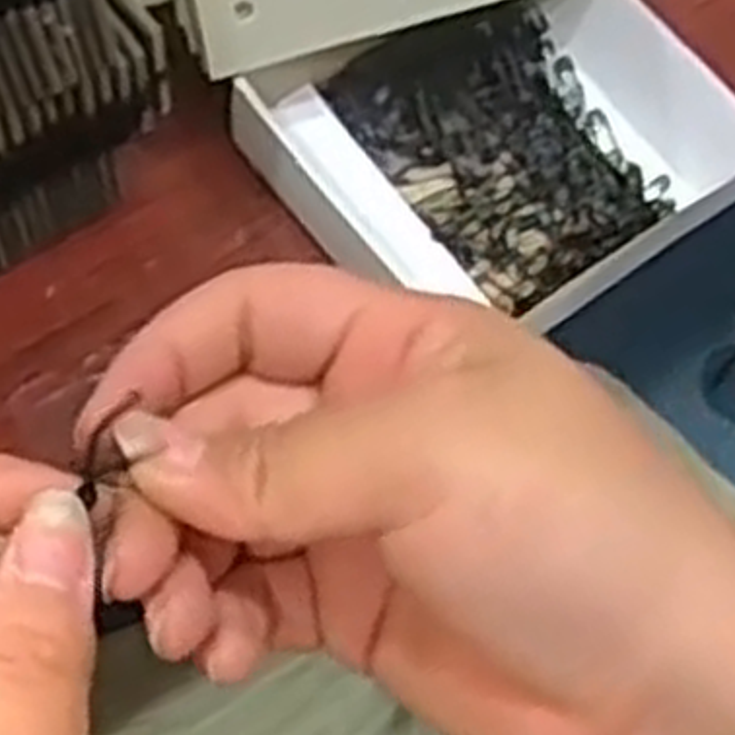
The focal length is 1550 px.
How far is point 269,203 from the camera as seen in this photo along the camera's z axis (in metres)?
0.41

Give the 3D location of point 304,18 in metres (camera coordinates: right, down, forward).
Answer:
(-0.016, -0.088, 0.391)

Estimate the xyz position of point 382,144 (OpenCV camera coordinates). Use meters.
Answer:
(0.004, -0.061, 0.421)

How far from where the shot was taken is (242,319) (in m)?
0.29

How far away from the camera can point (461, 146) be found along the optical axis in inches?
16.66

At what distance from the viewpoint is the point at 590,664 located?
0.856 ft

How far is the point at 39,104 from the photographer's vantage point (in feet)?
1.11

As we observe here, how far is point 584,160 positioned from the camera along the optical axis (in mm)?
423

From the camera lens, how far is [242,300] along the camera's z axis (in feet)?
0.95

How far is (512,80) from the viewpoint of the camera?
0.43 m

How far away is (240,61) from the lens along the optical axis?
1.278 feet

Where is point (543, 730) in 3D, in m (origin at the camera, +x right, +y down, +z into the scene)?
(0.031, 0.063, 0.273)

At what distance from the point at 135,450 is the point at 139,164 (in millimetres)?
162

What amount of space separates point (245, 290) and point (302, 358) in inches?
0.65

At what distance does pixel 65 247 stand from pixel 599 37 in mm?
156
